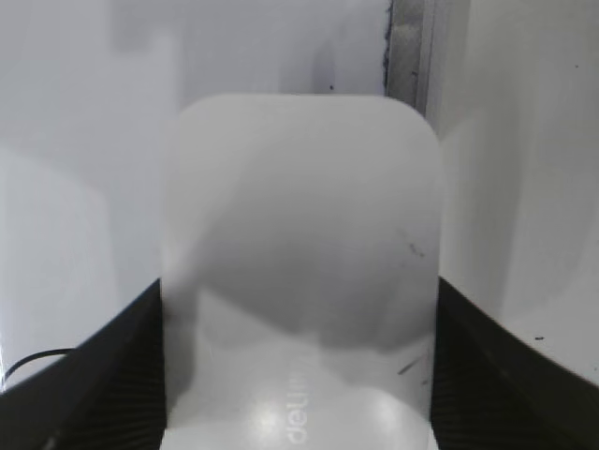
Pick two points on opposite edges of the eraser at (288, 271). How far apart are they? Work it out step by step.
Real size ≈ 6.0 cm
Endpoints: (162, 271), (437, 273)
Size in the image = √((437 - 162)² + (273 - 271)²) = 275 px
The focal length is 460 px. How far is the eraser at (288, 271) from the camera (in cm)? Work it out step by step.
Distance from the camera = focal length × real size / size in the image = 460 × 6.0 / 275 = 10.0 cm
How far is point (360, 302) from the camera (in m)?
0.099
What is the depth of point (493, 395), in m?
0.077
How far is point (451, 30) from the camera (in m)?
0.160
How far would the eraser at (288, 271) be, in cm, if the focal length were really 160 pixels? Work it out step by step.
Distance from the camera = focal length × real size / size in the image = 160 × 6.0 / 275 = 3.5 cm
